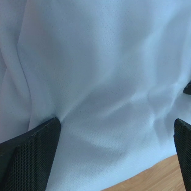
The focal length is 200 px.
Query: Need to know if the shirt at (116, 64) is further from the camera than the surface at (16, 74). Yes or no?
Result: yes
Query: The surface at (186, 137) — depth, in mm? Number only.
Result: 115
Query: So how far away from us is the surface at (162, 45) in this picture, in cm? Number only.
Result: 16.7
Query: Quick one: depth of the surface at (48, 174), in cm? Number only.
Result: 12.9
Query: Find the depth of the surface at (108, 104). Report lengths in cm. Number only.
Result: 16.3
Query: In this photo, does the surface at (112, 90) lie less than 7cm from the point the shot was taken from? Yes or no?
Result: no
